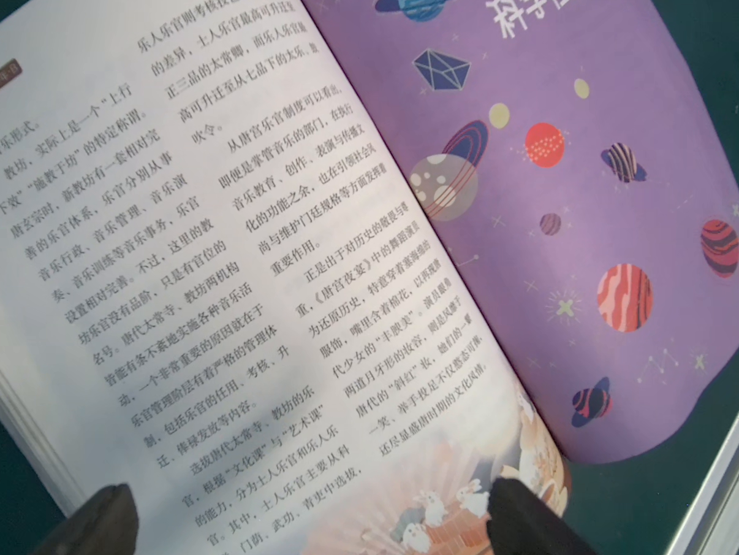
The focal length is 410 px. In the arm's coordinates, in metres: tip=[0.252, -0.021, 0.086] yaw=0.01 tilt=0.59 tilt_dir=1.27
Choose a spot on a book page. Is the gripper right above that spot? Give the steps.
Book page: pixel (151, 199)
Going straight down, the gripper lands at: (285, 400)
Error right in the picture ≈ -0.046 m
Error up in the picture ≈ 0.065 m
Picture right, in the arm's axes = (cos(yaw), sin(yaw)) = (cos(0.01), sin(0.01)) = (1.000, 0.010)
Picture up, in the arm's axes = (-sin(yaw), cos(yaw)) = (-0.010, 1.000)
Move = error right × picture right + error up × picture up = -0.046 × (1.000, 0.010) + 0.065 × (-0.010, 1.000) = (-0.047, 0.065) m
Goal = tip + move = (0.252, -0.021) + (-0.047, 0.065) = (0.205, 0.044) m
Distance to move = √((-0.047)² + 0.065²) = 0.080 m
Lined up (within 0.02 m)? 0.080 ≥ 0.02, so no
